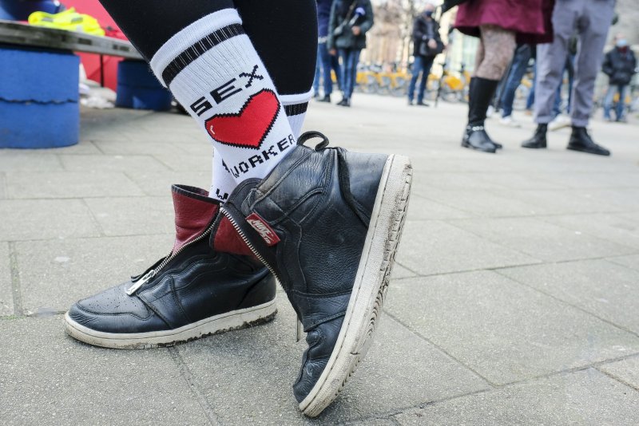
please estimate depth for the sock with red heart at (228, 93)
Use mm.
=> 998
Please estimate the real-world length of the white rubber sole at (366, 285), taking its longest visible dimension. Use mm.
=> 279
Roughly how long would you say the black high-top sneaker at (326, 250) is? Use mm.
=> 281
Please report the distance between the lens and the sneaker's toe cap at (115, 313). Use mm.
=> 1112
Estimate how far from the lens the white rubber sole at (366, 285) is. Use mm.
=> 990
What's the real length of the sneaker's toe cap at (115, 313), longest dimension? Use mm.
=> 108
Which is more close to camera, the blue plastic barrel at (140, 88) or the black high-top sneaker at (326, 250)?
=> black high-top sneaker
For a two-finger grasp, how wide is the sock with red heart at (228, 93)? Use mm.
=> 90
